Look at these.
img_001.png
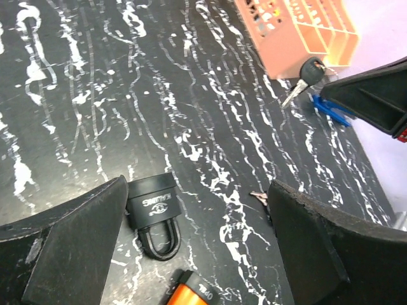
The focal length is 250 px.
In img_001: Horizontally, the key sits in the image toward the right.
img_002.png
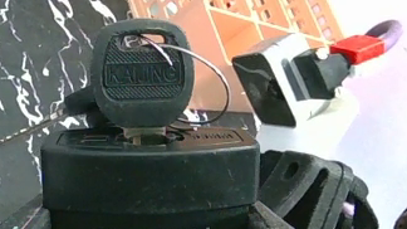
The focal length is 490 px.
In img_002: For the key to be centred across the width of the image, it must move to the right.
